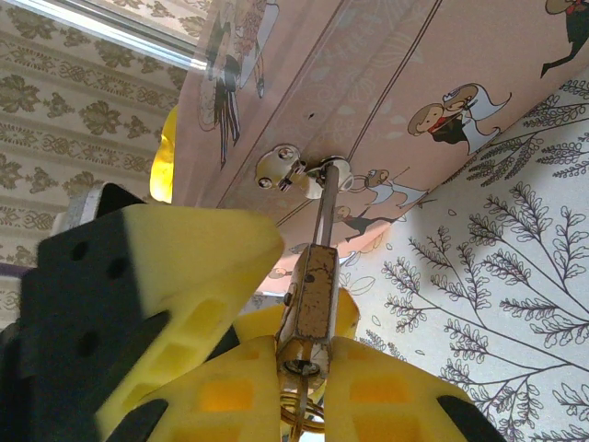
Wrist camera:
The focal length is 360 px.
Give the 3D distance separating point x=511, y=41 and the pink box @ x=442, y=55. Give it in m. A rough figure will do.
0.02 m

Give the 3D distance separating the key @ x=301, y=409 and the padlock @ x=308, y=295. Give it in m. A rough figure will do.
0.03 m

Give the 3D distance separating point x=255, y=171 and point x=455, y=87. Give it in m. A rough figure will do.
0.07 m

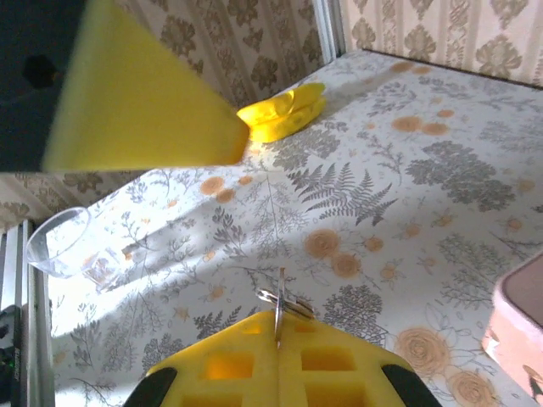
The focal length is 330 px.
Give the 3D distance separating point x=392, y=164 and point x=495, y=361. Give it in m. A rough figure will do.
0.25 m

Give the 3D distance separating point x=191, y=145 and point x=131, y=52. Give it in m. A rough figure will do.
0.02 m

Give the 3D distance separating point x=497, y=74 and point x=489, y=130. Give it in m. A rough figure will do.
0.15 m

